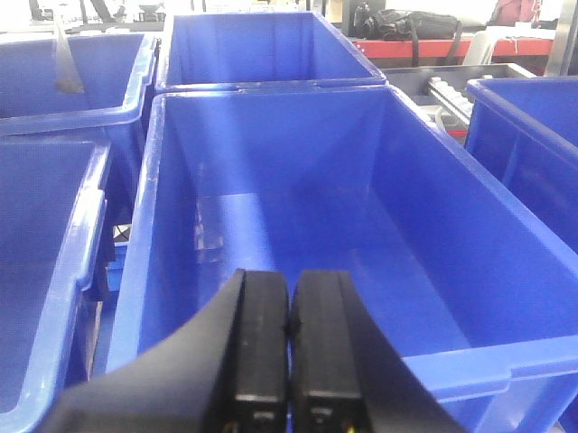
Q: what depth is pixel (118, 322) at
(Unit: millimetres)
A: 291mm
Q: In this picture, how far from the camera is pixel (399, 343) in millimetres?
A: 486mm
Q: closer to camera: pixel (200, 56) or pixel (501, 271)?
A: pixel (501, 271)
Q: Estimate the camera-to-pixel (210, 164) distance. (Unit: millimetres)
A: 677mm
